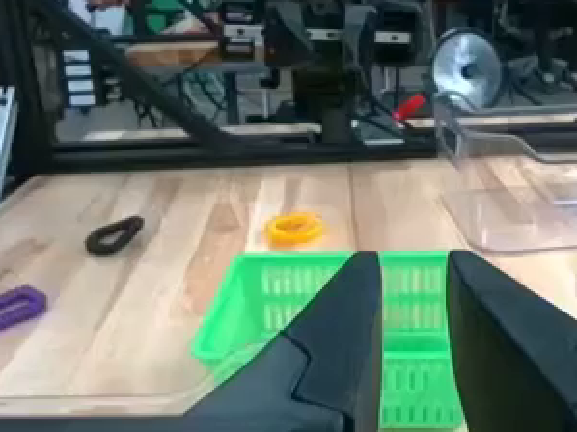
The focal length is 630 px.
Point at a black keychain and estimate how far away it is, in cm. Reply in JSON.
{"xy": [112, 236], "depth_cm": 57.5}
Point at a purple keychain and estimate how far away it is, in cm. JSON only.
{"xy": [18, 305], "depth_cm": 45.8}
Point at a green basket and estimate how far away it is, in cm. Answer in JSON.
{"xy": [273, 280], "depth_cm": 41.1}
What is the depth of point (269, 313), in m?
0.415
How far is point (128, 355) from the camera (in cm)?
40.5
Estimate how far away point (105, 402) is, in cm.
36.3
